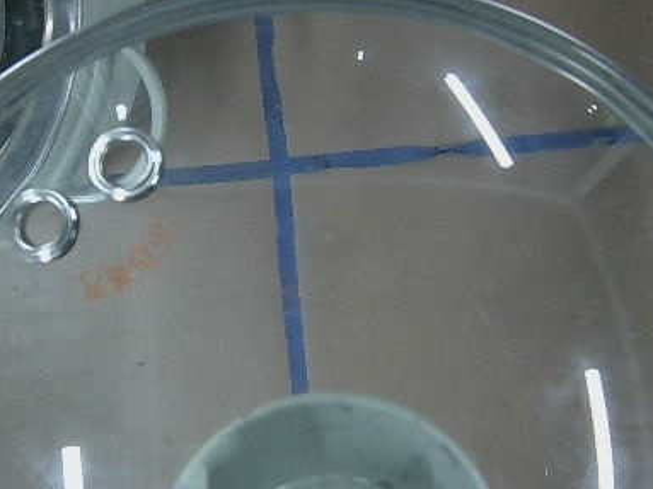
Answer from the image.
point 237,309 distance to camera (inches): 18.1
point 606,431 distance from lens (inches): 19.1
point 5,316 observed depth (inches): 18.0
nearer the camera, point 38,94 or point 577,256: point 38,94
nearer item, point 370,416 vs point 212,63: point 370,416
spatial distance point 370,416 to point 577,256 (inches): 13.2
